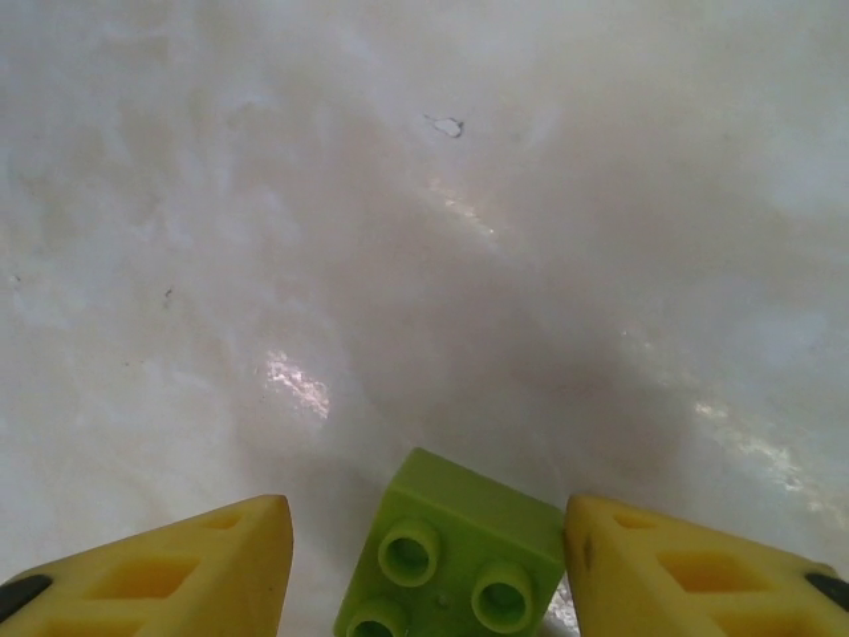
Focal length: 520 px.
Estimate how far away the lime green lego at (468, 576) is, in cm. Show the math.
True size ≈ 3.1 cm
Opposite edges: (368, 538), (547, 607)
Size in pixels = √((547 - 368)² + (607 - 538)²) = 192 px
Depth = focal length × true size / size in pixels = 520 × 3.1 / 192 = 8.4 cm
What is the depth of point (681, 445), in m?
0.094
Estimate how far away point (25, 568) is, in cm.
13.1
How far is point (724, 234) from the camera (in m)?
0.089
